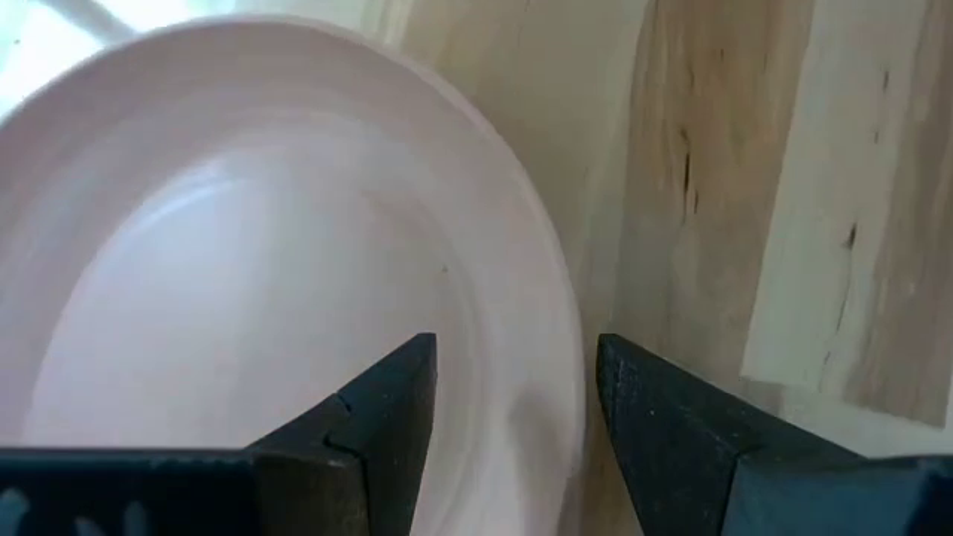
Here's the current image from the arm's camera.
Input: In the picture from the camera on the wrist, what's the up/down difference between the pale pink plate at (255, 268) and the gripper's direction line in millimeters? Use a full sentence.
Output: The TCP, moving up or down in the tool frame to center on the pale pink plate at (255, 268), needs to go 8 mm up.
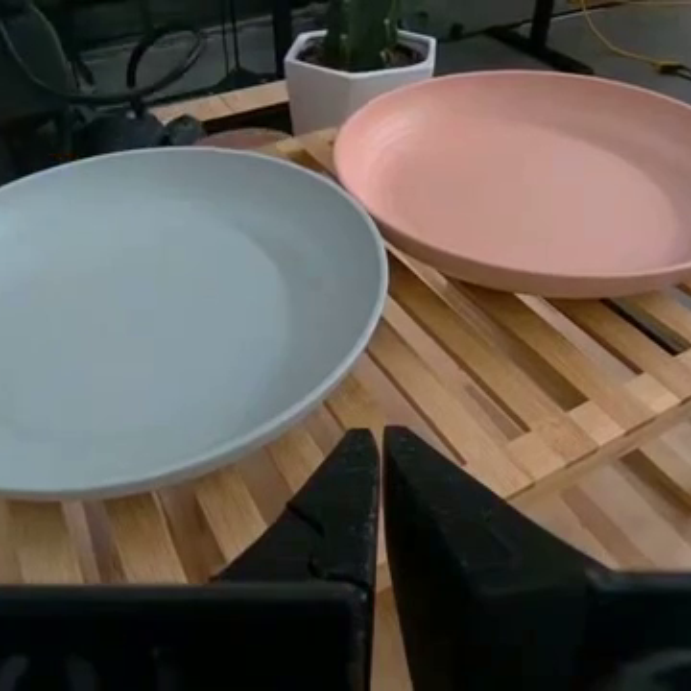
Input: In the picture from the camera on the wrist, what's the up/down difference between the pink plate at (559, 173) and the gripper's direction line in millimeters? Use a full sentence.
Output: The TCP, moving up or down in the tool frame to center on the pink plate at (559, 173), needs to go 28 mm up.
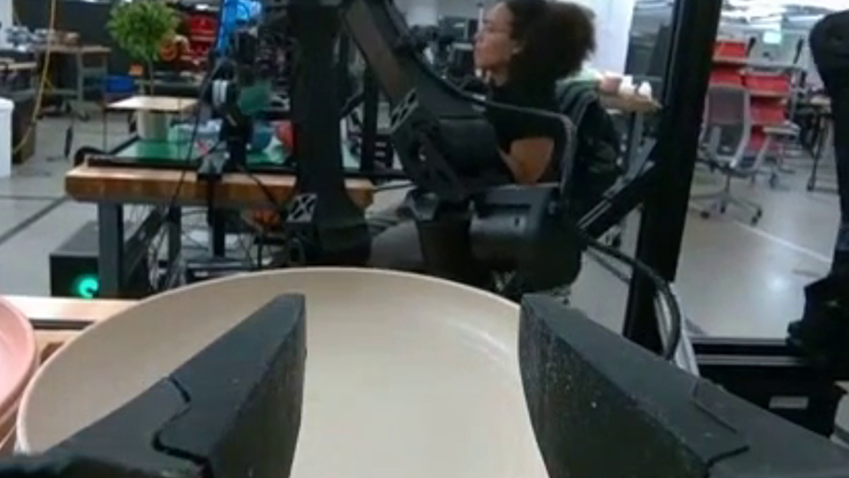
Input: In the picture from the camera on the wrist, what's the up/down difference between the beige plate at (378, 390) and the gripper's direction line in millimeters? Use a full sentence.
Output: The TCP, moving up or down in the tool frame to center on the beige plate at (378, 390), needs to go 120 mm down.
